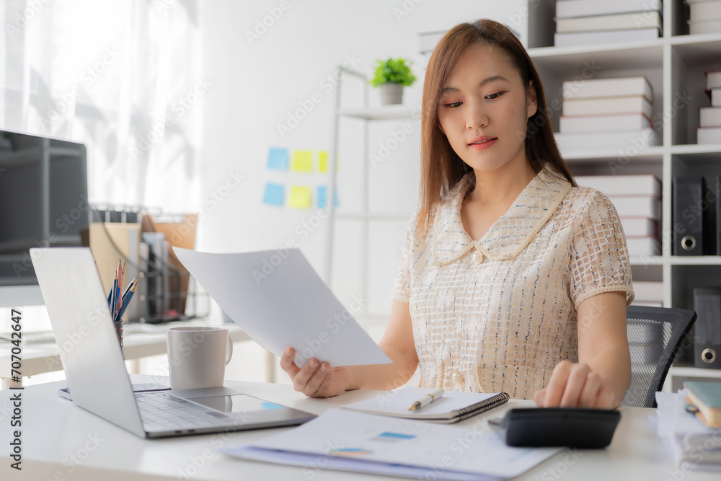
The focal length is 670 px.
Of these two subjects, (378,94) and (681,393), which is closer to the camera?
(681,393)

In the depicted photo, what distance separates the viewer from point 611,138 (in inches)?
79.4

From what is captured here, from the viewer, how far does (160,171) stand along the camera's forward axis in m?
2.91

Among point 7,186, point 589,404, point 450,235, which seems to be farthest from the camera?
point 7,186

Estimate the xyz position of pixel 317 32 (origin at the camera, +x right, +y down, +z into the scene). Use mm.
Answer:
(-188, -915, 2928)

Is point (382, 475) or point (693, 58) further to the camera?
point (693, 58)

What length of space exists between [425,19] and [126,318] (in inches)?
64.8

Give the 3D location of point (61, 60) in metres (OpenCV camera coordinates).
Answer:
(-1.06, -0.64, 2.36)

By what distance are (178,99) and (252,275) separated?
240 cm

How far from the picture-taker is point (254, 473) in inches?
23.3

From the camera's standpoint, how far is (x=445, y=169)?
1.45m

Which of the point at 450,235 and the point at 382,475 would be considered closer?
the point at 382,475

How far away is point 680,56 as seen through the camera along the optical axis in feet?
6.73

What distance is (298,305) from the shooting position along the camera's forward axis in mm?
840

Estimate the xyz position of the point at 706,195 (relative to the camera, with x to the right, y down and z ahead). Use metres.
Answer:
(1.02, -0.13, 1.97)

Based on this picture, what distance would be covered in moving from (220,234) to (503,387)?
7.06 ft

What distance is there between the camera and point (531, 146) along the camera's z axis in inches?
53.4

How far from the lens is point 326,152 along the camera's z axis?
114 inches

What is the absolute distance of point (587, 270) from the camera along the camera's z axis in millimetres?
1134

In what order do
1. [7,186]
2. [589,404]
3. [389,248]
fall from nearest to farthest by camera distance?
1. [589,404]
2. [7,186]
3. [389,248]

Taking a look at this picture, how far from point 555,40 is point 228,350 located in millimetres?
1524

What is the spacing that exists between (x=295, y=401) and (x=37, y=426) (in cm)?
32

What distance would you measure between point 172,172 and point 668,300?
2076 millimetres
